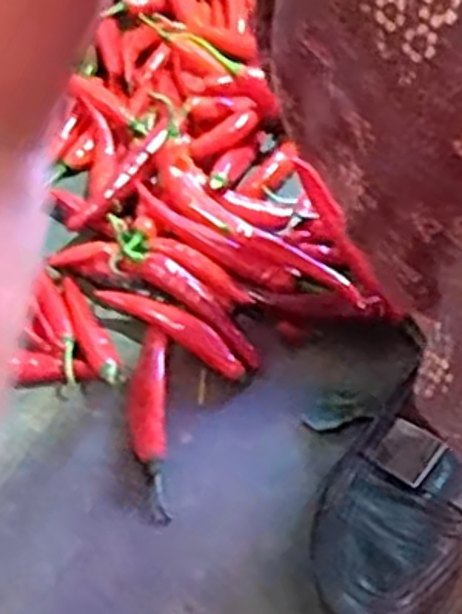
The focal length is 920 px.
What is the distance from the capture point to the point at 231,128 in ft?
2.343

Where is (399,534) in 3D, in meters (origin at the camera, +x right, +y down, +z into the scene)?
(0.092, 0.124, 0.491)

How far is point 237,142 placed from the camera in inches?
27.99

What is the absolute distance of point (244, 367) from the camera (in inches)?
23.71

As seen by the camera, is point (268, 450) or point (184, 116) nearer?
point (268, 450)

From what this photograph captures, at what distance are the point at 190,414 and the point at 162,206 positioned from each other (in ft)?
0.498

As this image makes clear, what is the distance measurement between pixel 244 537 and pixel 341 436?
93 millimetres

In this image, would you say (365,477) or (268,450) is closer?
(365,477)

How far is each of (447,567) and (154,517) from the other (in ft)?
0.549

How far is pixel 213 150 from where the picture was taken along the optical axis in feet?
2.294

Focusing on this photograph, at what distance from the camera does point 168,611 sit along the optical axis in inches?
19.20

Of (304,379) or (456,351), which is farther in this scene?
(304,379)

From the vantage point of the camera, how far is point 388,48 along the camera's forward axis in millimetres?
203

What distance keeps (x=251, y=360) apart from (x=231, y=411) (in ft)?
0.126

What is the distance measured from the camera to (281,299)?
630 mm

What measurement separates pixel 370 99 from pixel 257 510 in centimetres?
36.0

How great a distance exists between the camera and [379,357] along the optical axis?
598mm

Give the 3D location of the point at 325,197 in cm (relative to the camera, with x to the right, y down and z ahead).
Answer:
(6.7, -7.6, 66.6)

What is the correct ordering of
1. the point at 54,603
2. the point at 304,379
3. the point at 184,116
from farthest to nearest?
the point at 184,116 > the point at 304,379 > the point at 54,603

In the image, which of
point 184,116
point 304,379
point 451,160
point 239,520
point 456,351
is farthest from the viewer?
point 184,116

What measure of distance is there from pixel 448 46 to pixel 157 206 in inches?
18.29

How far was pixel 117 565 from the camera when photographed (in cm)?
50.4

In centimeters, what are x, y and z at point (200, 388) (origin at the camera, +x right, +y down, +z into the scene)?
(-1.9, 5.3, 59.3)
